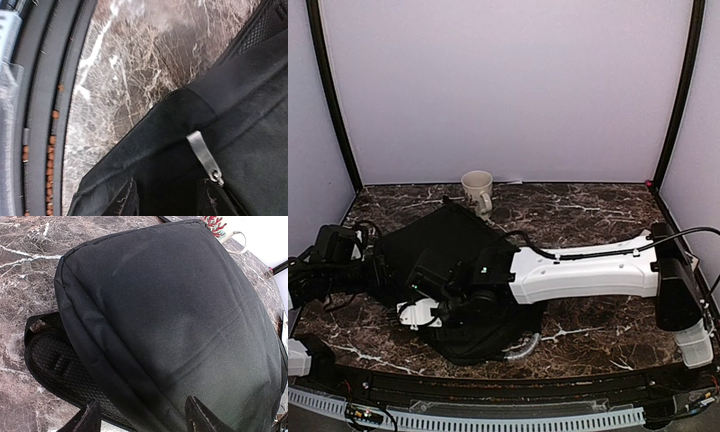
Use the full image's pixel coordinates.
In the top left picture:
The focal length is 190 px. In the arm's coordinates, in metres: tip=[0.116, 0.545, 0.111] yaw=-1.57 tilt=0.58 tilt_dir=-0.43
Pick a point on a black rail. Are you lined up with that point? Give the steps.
Black rail: pixel (49, 97)
Going straight down, the gripper lands at: (165, 185)
Offset right in the picture ≈ -0.094 m
Offset up in the picture ≈ 0.052 m
Picture right, in the arm's axes = (cos(yaw), sin(yaw)) = (cos(-1.57), sin(-1.57)) = (0.001, -1.000)
Picture up, in the arm's axes = (-sin(yaw), cos(yaw)) = (1.000, 0.001)
Move = offset right · picture right + offset up · picture up = -0.094 · (0.001, -1.000) + 0.052 · (1.000, 0.001) = (0.052, 0.094) m
New position = tip + move = (0.116, 0.545) + (0.052, 0.094) = (0.168, 0.639) m
Distance to move = √(0.052² + 0.094²) = 0.107 m
Lined up (within 0.02 m)? 0.107 ≥ 0.02, so no
